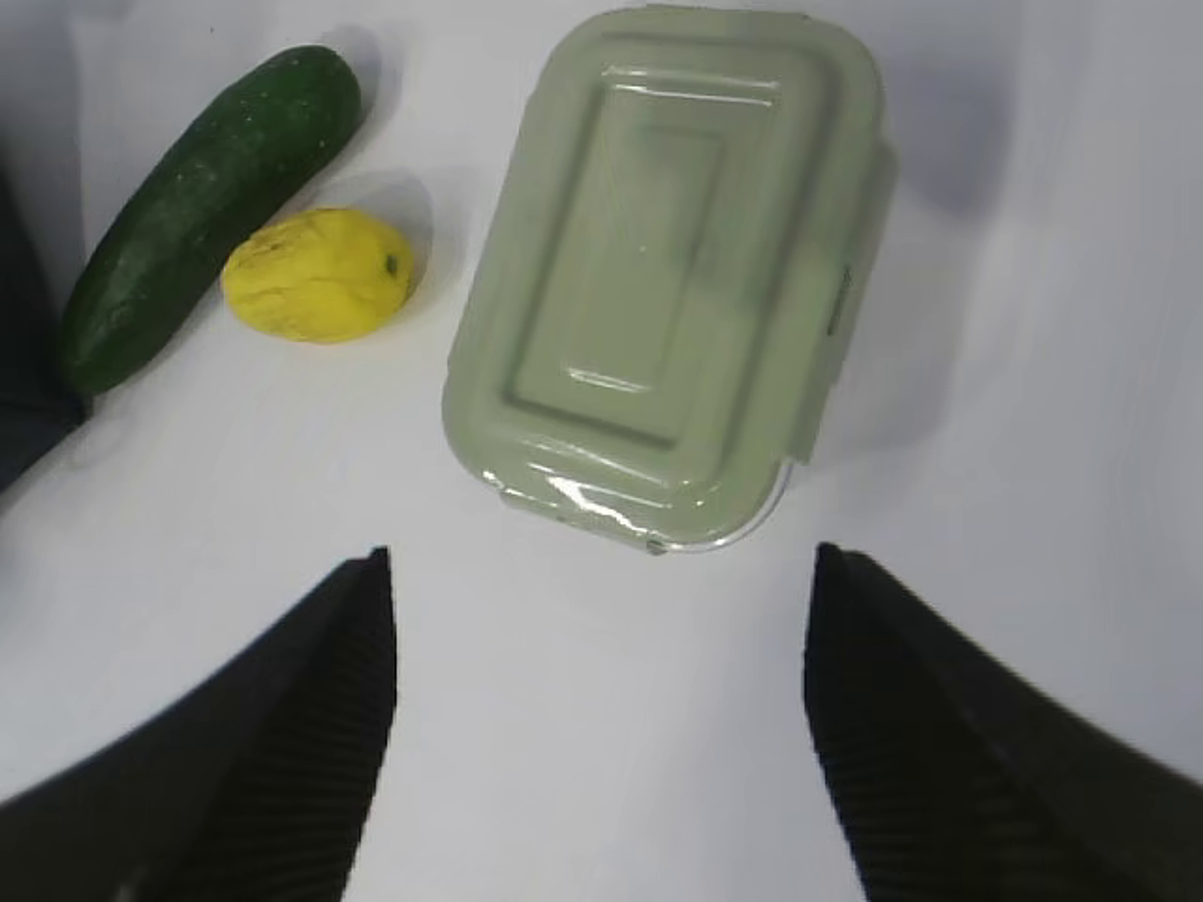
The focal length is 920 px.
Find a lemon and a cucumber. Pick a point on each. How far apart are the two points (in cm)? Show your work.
Lemon: at (324, 273), depth ≈ 31.2 cm
Cucumber: at (282, 121), depth ≈ 34.1 cm
Difference across the image ≈ 6.5 cm
Depth difference = 34.1 - 31.2 = 2.9 cm
Straight-line distance = √(difference across the image² + depth difference²) = √(6.5² + 2.9²) = 7.1 cm
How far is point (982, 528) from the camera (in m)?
0.25
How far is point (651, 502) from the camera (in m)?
0.23
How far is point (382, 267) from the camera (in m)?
0.32
